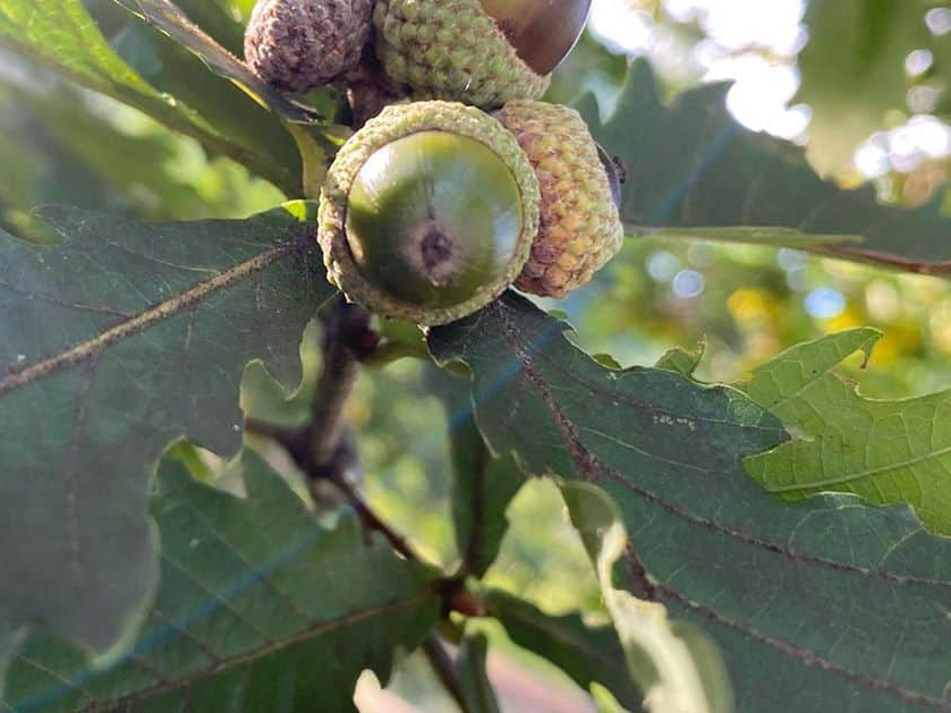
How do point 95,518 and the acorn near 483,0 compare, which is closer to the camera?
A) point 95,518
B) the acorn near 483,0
A
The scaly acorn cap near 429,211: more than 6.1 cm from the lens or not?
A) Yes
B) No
A
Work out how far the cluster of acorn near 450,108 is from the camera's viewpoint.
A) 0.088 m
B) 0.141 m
B
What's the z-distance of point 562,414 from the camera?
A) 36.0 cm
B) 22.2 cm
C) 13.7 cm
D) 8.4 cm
C
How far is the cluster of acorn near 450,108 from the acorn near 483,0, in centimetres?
1.7 cm
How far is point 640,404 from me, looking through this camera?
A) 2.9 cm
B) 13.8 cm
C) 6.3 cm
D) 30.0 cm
B
